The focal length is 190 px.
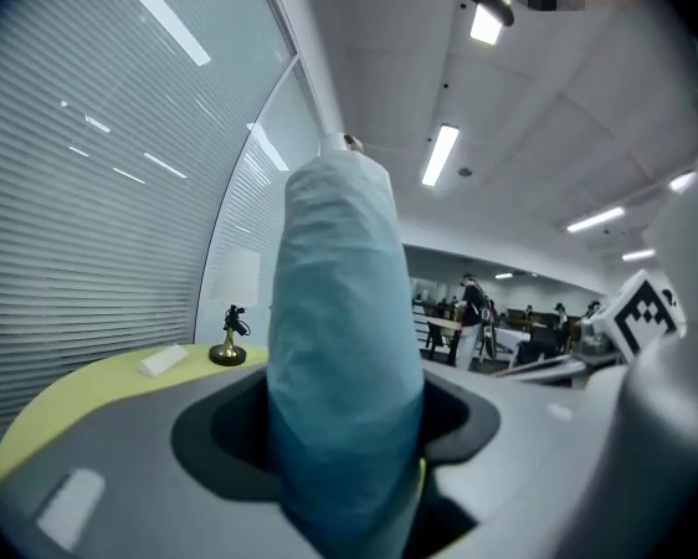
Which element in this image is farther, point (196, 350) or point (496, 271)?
point (496, 271)

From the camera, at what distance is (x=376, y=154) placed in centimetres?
313.6

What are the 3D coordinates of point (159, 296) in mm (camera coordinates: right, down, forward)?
(-638, 66, 460)

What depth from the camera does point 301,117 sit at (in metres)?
1.015

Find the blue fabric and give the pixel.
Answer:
(343,400)

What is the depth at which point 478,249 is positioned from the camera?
11.311 ft

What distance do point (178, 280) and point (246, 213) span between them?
0.455m

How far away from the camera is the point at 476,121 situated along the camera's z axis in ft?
6.433

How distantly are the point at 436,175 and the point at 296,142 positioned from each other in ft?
7.246

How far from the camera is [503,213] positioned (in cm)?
332.4

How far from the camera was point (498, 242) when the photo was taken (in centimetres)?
335.0

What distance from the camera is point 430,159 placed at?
213.7cm

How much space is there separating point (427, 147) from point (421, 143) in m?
0.139

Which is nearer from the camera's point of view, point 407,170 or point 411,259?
point 407,170

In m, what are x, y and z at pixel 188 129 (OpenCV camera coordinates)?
(-0.528, -0.497, 0.386)

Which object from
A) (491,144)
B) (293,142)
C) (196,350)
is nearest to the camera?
(196,350)

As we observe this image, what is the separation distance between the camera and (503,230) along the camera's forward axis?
332.8 cm

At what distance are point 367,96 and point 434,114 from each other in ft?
3.316
